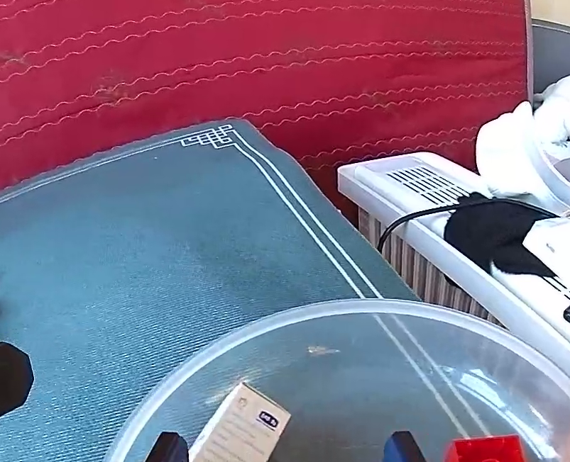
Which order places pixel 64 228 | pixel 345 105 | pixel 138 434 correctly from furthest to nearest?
pixel 345 105
pixel 64 228
pixel 138 434

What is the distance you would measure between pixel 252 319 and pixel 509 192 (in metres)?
0.449

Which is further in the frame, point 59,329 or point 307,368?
point 59,329

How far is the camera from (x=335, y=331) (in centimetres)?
21.4

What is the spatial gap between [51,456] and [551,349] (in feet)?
1.406

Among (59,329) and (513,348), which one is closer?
(513,348)

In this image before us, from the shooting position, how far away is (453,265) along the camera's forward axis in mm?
491

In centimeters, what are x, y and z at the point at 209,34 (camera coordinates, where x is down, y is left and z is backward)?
(-32.8, 11.8, -65.9)

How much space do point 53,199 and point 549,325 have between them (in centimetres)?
56.8

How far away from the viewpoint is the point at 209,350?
0.663ft

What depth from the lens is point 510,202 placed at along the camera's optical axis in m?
0.536

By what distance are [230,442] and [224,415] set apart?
11mm

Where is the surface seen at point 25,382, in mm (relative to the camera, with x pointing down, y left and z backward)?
(38, 73, -101)

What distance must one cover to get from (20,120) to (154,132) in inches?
8.72

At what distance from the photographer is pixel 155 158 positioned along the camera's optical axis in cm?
53.9

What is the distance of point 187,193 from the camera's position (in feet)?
1.423

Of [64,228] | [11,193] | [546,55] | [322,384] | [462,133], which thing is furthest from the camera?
[546,55]

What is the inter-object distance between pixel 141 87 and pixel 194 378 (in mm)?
577

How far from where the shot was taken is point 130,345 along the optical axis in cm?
25.9

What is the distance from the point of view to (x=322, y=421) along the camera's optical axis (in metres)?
0.197

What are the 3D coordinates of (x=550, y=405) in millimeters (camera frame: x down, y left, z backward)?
(74, -125, -164)

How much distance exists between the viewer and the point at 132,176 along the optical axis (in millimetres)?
496

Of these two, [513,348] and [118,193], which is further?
[118,193]
